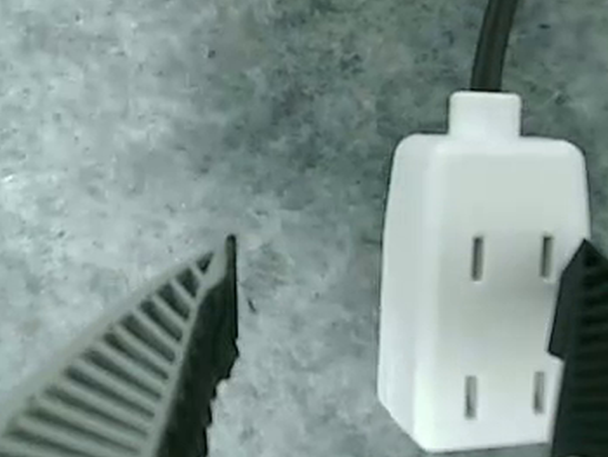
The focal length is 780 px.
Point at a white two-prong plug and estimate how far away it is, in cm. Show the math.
Position in the image: (485, 228)
Edges: (473, 448), (494, 94)
Apparent span = sqrt((494 - 473)**2 + (448 - 94)**2) = 355 px
True span ~ 5.4 cm
Depth = focal length * true span / apparent span = 780 * 5.4 / 355 = 11.9 cm
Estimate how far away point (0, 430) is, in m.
0.08
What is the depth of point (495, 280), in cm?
11.9
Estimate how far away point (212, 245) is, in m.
0.14
